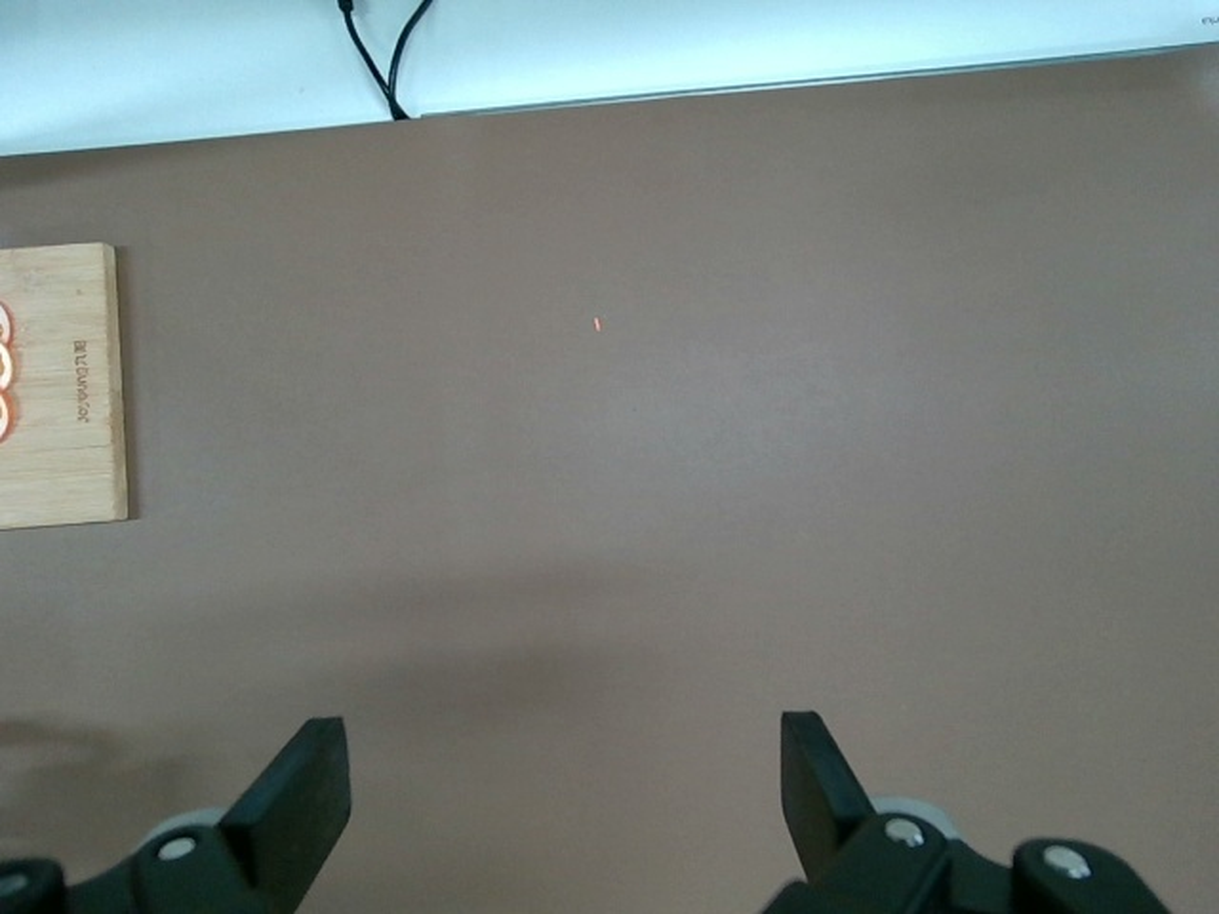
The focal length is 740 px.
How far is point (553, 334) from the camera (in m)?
0.633
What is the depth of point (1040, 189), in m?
0.632
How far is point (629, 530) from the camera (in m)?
0.625
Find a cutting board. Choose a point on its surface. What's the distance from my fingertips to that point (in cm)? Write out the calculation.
Where the fingertips would meet: pixel (565, 728), depth ≈ 16.4 cm
Cutting board: pixel (61, 372), depth ≈ 62.0 cm
Ahead = object depth − fingertip depth = 62.0 − 16.4 = 45.6 cm
Right of the fingertips ≈ -45.9 cm
Down from the fingertips ≈ -13.4 cm
Distance = √(ahead² + right² + down²) = √(45.6² + (-45.9)² + (-13.4)²) = 66.1 cm
